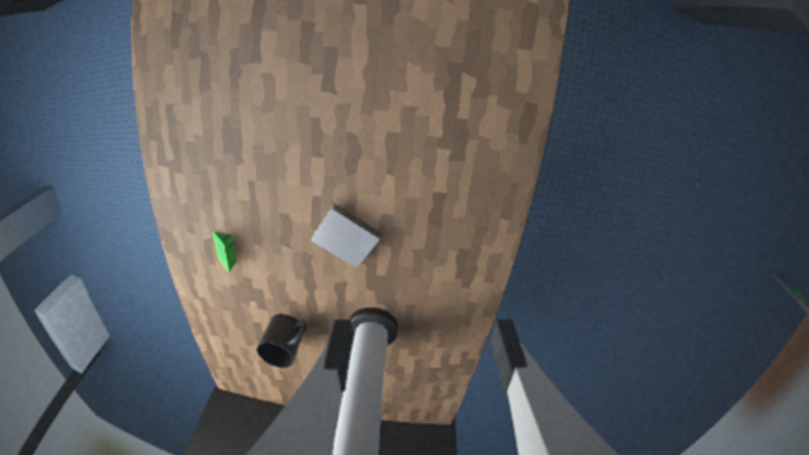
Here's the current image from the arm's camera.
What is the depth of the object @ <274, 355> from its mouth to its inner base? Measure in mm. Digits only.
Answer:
68
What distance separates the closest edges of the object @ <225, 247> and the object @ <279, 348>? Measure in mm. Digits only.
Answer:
127
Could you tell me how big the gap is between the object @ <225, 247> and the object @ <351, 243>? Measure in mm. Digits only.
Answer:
147
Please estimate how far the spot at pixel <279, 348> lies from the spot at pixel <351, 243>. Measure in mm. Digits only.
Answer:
291
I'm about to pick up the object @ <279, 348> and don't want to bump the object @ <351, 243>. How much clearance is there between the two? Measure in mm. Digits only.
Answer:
151
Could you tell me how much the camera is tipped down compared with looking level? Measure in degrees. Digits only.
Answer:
61
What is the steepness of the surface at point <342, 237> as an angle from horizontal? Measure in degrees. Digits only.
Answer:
0
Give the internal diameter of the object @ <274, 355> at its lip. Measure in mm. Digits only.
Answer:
69
